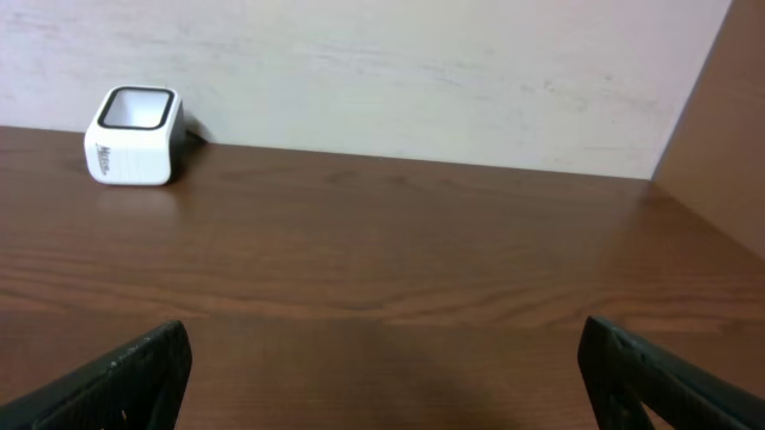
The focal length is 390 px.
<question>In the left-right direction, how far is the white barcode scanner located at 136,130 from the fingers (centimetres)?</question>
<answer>27.1 centimetres left.</answer>
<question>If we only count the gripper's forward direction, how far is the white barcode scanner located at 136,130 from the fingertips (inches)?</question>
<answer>13.9 inches.</answer>
